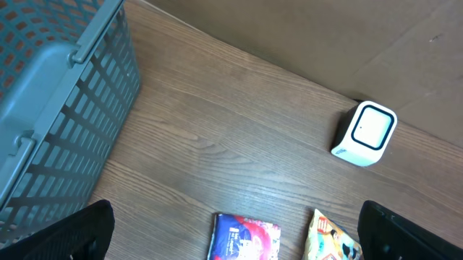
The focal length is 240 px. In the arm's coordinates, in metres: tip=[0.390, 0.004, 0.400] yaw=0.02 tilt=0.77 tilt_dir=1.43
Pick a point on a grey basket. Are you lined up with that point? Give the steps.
Grey basket: at (69, 78)
Where the gripper would land if lowered vertically: (201, 206)
Error right in the picture ≈ -0.153 m
Error up in the picture ≈ 0.131 m
Picture right, in the arm's axes = (cos(yaw), sin(yaw)) = (cos(0.02), sin(0.02)) = (1.000, 0.020)
Picture up, in the arm's axes = (-sin(yaw), cos(yaw)) = (-0.020, 1.000)
Move = error right * picture right + error up * picture up = -0.153 * (1.000, 0.020) + 0.131 * (-0.020, 1.000) = (-0.156, 0.128) m
Goal = tip + move = (0.390, 0.004) + (-0.156, 0.128) = (0.234, 0.132) m
Length of the move = sqrt((-0.156)^2 + 0.128^2) = 0.202 m
Lined up (within 0.02 m)? 0.202 >= 0.02, so no
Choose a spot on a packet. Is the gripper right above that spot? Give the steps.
Packet: at (244, 239)
Where the gripper would land if lowered vertically: (201, 206)
Error right in the picture ≈ 0.078 m
Error up in the picture ≈ -0.056 m
Picture right, in the arm's axes = (cos(yaw), sin(yaw)) = (cos(0.02), sin(0.02)) = (1.000, 0.020)
Picture up, in the arm's axes = (-sin(yaw), cos(yaw)) = (-0.020, 1.000)
Move = error right * picture right + error up * picture up = 0.078 * (1.000, 0.020) + (-0.056) * (-0.020, 1.000) = (0.079, -0.054) m
Goal = tip + move = (0.390, 0.004) + (0.079, -0.054) = (0.469, -0.050) m
Length of the move = sqrt(0.079^2 + (-0.054)^2) = 0.096 m
Lined up (within 0.02 m)? 0.096 >= 0.02, so no
